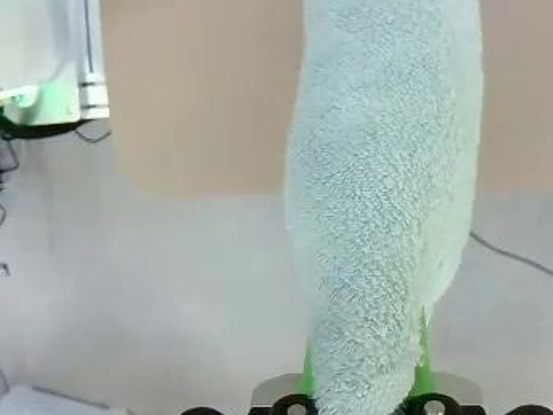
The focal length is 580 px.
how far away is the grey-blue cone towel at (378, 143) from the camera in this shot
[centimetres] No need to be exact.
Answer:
About 12 centimetres.
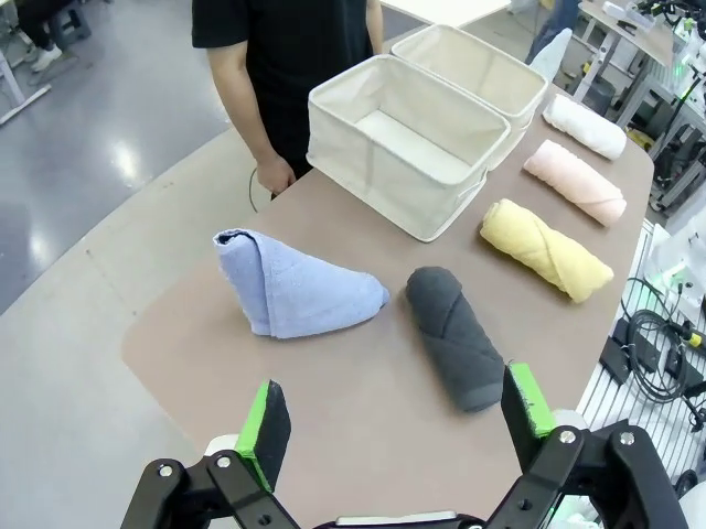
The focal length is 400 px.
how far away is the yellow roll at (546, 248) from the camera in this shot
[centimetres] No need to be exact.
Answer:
About 58 centimetres.
